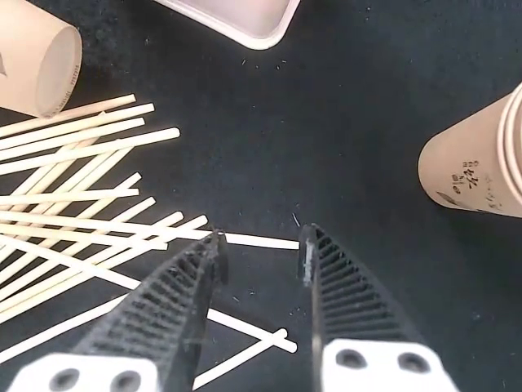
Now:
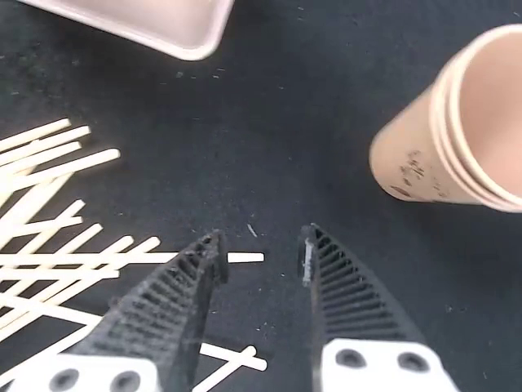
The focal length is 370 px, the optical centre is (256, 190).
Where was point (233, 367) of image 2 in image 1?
[265, 346]
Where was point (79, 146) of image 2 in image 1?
[142, 122]
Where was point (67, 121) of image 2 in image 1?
[133, 97]
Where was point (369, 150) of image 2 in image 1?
[420, 155]
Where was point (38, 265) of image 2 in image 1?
[94, 230]
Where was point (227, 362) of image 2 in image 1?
[259, 340]
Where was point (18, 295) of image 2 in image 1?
[73, 255]
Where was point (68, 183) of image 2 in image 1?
[128, 156]
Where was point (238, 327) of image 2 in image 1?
[273, 310]
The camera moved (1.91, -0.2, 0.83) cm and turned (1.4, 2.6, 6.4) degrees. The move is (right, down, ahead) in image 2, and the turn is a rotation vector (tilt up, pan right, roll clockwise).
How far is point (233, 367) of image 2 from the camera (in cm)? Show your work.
Same point in image 1: (265, 346)
Lens distortion: small
Corrected for the turn = (265, 346) rotated by (-1.4, -2.6, -6.4) degrees = (266, 355)
Parallax in x = 266 - 233 = 33 px
Pixels from centre = 266 - 256 = 10 px
Depth = (focal length × move right - pixels from centre × move ahead) / parallax = (370 × 1.91 - 10 × 0.83) / 33 = (706.7 - 8.3) / 33 = 698.4 / 33 = 21.2 cm
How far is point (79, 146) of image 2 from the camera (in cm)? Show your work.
Same point in image 1: (142, 122)
Lens distortion: small
Corrected for the turn = (142, 122) rotated by (-1.4, -2.6, -6.4) degrees = (117, 145)
Parallax in x = 117 - 79 = 38 px
Pixels from centre = 117 - 256 = -139 px
Depth = (focal length × move right - pixels from centre × move ahead) / parallax = (370 × 1.91 - (-139) × 0.83) / 38 = (706.7 - (-115.37)) / 38 = 822.07 / 38 = 21.6 cm
